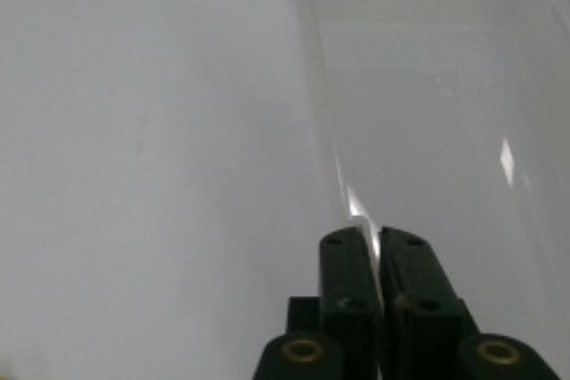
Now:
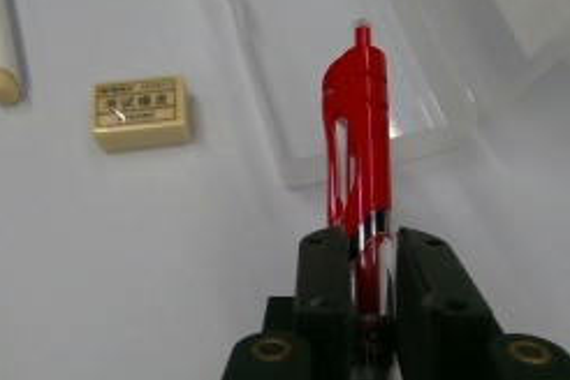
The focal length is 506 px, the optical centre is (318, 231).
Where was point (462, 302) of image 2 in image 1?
on the gripper
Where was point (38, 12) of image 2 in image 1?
out of view
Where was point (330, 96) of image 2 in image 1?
out of view
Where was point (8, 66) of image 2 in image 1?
out of view
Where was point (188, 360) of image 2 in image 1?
out of view
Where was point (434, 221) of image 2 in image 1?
out of view
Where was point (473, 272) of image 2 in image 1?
out of view
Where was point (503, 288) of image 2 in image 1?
out of view
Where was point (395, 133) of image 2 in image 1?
out of view
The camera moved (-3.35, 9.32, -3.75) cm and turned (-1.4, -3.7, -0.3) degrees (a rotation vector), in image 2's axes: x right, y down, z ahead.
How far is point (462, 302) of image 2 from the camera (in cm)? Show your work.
Same point in image 1: it moves with the camera, so can't triangulate
Estimated depth ≈ 7.3 cm
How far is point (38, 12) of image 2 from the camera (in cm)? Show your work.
Same point in image 1: out of view, so can't triangulate
Estimated depth ≈ 20.4 cm
